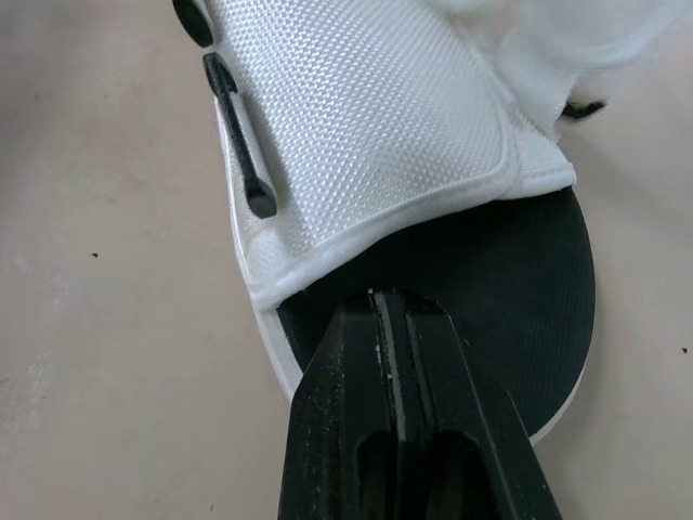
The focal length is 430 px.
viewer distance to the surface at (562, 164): 12.0cm
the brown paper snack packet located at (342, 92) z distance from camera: brown paper snack packet not found
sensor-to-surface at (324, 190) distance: 8.8cm
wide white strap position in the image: (358, 129)
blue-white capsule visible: no
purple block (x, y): not in this picture
